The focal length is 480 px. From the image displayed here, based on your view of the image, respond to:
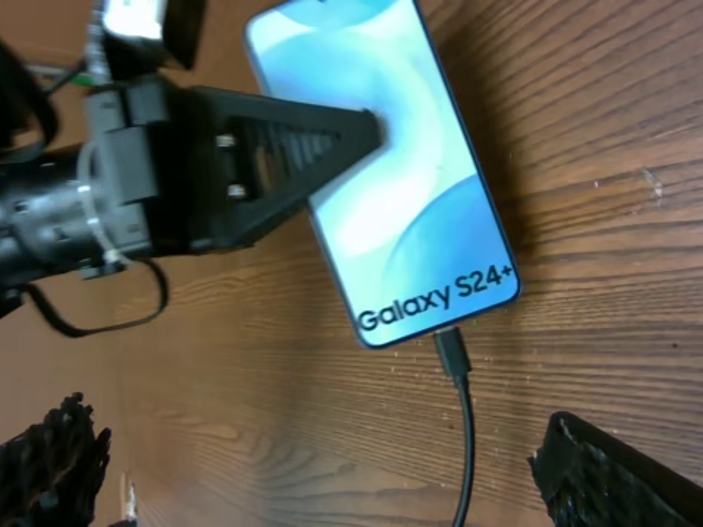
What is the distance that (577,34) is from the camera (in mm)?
209

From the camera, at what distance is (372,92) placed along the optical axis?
0.201 meters

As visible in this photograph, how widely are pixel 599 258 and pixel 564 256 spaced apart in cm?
1.5

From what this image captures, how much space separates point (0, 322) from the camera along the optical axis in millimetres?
754

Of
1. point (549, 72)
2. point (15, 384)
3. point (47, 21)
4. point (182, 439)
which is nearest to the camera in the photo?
point (549, 72)

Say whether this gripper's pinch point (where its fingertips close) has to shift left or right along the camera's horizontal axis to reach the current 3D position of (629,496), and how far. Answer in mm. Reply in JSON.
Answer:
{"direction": "right", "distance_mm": 45}

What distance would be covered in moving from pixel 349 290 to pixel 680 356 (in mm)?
131

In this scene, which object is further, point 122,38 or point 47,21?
point 47,21

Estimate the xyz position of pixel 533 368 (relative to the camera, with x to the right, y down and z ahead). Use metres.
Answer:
(0.088, 0.051, 0.234)

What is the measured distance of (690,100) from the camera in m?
0.180

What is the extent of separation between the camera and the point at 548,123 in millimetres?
221

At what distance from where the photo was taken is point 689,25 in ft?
0.589

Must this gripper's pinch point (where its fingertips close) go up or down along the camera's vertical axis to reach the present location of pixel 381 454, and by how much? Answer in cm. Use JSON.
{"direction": "down", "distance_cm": 9.4}

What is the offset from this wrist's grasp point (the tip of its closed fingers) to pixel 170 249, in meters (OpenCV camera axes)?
(-0.067, -0.040, 0.091)

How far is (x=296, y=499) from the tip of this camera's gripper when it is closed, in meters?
0.356

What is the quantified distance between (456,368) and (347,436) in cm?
15.7

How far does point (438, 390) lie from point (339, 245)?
0.403ft

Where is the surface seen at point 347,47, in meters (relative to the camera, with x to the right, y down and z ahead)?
(-0.002, -0.092, 0.202)

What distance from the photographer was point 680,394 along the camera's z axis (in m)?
0.189

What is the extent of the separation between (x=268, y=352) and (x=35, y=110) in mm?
273

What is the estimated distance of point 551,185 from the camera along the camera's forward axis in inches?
8.75

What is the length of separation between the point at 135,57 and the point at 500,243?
17.7 centimetres

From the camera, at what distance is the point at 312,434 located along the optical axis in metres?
0.381

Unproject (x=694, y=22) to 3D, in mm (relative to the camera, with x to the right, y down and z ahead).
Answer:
(126, -88, 178)

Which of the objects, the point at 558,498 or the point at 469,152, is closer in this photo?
the point at 558,498

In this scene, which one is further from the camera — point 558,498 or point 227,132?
point 227,132

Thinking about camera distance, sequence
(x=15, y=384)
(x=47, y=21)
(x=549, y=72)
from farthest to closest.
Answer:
(x=15, y=384) → (x=47, y=21) → (x=549, y=72)
